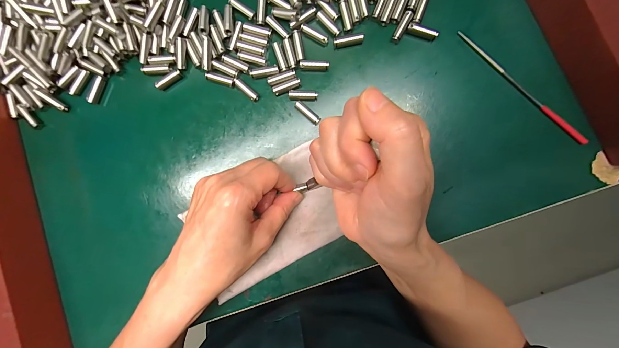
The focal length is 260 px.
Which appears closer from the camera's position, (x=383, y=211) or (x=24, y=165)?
(x=383, y=211)

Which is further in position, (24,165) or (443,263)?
(24,165)

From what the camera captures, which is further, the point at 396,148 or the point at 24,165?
the point at 24,165

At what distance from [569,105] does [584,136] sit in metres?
0.028

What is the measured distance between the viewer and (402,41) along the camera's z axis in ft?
0.719

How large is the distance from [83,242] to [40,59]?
174 millimetres

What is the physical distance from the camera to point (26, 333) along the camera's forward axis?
21.6 centimetres

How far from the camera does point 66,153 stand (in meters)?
0.257

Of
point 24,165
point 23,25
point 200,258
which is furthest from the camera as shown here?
point 24,165

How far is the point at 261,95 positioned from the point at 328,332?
0.188 metres

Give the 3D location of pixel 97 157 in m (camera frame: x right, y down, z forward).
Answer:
(-0.221, -0.017, 0.272)

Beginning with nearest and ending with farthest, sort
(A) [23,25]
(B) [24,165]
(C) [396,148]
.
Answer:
(C) [396,148] < (A) [23,25] < (B) [24,165]

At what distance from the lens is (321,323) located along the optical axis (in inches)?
6.69

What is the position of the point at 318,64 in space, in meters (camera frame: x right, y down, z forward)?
(0.007, -0.092, 0.218)

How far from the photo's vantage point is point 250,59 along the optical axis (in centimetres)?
22.3

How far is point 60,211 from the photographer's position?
256 mm

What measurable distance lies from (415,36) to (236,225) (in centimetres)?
20.7

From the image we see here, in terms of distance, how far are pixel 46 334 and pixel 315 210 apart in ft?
0.853

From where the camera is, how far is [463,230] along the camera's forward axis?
22.6 centimetres

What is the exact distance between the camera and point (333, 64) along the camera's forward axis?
0.227 m

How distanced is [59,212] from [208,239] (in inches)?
7.88

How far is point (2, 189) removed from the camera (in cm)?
22.0

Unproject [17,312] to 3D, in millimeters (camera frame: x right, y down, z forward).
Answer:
(-239, 113, 213)
